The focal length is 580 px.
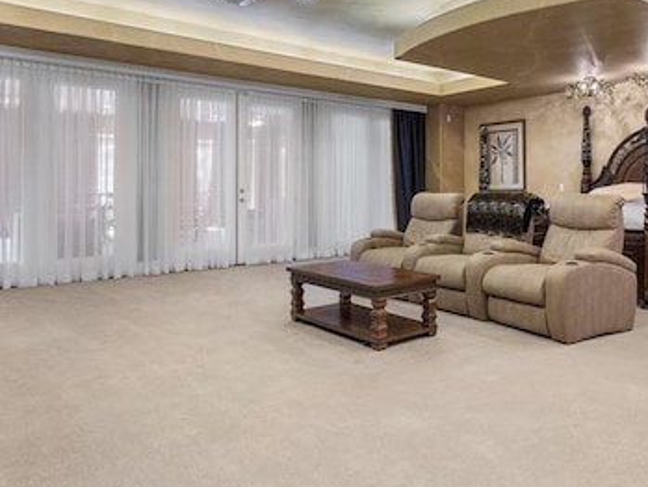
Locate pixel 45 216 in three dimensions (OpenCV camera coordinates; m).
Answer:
(-2.77, -0.30, 6.43)

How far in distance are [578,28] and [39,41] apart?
192 inches

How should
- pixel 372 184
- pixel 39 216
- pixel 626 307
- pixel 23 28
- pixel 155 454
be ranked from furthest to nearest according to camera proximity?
pixel 372 184, pixel 39 216, pixel 23 28, pixel 626 307, pixel 155 454

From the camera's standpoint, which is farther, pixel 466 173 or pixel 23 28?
pixel 466 173

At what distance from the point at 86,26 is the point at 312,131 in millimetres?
3374

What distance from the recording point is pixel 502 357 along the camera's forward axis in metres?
3.42

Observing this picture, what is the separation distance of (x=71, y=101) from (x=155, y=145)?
0.96 meters

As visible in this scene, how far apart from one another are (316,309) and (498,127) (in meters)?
5.36

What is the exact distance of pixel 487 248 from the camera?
4.79 metres

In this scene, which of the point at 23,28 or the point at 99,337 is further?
the point at 23,28

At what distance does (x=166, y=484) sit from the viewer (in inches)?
85.9

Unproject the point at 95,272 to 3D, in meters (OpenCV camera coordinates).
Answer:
(-2.40, 0.28, 6.79)

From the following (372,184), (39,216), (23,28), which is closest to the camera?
(23,28)

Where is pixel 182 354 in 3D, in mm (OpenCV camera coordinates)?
(-827, 657, 3790)

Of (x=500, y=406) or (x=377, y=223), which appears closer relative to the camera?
(x=500, y=406)

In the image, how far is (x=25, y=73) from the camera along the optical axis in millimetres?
6285

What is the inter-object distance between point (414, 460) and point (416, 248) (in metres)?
3.19

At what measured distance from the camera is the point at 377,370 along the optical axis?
10.8ft

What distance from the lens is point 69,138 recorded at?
21.4 ft

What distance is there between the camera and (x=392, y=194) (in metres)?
9.04

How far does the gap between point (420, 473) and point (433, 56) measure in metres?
4.38

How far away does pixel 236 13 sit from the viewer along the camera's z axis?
5.93 metres

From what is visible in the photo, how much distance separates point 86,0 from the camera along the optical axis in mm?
5662
